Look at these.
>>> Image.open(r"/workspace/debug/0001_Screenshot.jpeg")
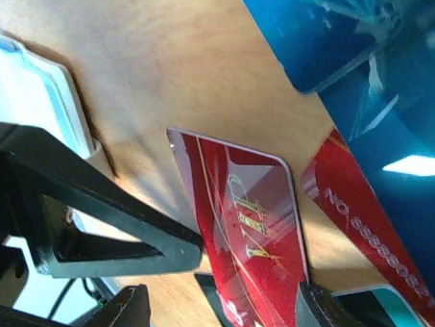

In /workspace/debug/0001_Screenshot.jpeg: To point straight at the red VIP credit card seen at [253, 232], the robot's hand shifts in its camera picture up.
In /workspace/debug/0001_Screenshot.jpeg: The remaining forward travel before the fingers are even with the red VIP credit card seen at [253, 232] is 1.6 centimeters.
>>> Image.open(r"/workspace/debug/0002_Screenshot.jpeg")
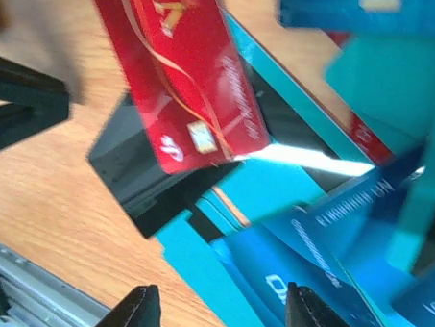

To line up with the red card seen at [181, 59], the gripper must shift left.
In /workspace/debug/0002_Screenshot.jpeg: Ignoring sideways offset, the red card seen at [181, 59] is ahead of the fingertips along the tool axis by 6.4 centimeters.
